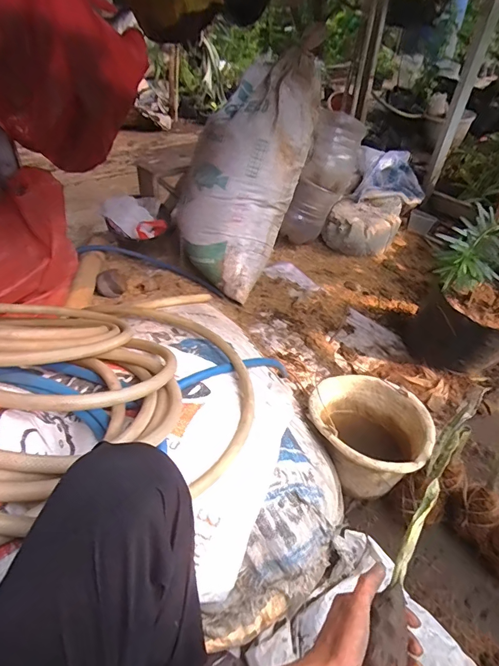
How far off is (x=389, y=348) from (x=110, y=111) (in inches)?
43.93

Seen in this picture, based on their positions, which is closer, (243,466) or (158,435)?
(158,435)

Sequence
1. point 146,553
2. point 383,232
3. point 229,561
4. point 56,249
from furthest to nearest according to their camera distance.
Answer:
point 383,232 → point 56,249 → point 229,561 → point 146,553

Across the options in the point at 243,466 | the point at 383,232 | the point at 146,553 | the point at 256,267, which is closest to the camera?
the point at 146,553

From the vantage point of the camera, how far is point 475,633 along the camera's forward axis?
0.651 m

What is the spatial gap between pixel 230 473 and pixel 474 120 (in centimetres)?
255.2

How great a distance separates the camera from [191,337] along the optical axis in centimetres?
86.0

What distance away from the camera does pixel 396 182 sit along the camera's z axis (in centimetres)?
173.8

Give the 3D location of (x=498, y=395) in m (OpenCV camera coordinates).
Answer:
(0.638, 0.159, 1.039)

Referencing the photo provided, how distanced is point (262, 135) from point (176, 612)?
1138mm

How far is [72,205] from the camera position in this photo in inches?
67.49

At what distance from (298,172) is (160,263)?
571mm

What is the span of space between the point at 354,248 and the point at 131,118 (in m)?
1.551

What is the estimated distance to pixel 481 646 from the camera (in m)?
0.640

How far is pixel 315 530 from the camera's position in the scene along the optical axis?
0.640 meters

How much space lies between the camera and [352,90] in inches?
71.03

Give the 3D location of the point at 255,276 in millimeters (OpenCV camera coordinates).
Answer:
(22, -192, 1370)

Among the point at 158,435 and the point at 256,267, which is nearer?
the point at 158,435

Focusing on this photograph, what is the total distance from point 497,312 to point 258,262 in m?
0.727

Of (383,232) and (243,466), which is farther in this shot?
(383,232)

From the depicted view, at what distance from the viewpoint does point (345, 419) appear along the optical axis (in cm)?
92.8

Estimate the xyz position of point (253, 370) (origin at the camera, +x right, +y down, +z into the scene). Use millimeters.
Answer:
(8, 78, 844)

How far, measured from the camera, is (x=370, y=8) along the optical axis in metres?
1.605
